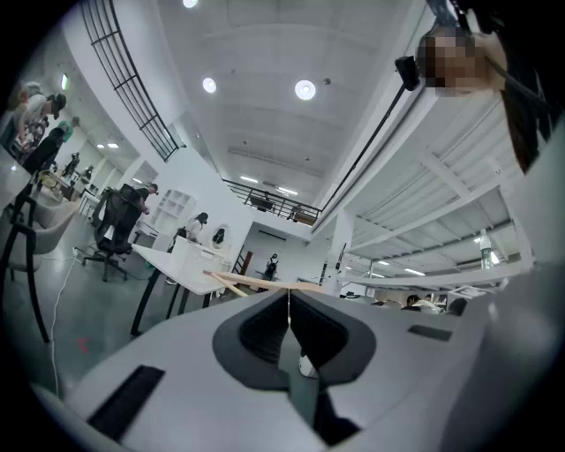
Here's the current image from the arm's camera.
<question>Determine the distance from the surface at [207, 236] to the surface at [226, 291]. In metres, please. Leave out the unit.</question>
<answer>1.5</answer>
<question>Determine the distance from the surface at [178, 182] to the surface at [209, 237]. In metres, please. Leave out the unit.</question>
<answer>2.1</answer>
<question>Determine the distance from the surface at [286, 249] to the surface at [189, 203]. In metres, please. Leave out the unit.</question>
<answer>4.0</answer>
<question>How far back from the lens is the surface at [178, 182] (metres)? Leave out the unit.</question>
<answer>3.3</answer>
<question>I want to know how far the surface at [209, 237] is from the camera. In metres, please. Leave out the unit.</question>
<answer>2.9</answer>
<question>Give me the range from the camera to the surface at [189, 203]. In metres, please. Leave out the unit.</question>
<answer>2.9</answer>
